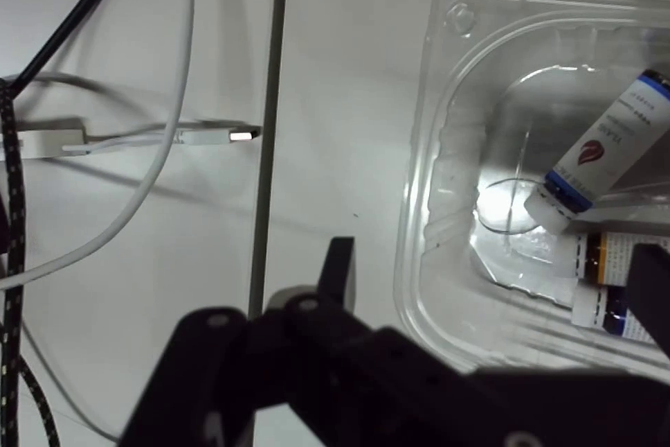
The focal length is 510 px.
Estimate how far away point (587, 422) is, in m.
0.084
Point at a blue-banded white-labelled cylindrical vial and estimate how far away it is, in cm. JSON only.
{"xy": [653, 102], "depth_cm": 20.4}
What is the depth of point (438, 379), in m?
0.085
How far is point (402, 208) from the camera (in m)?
0.280
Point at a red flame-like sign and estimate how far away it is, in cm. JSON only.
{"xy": [592, 150], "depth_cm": 21.5}
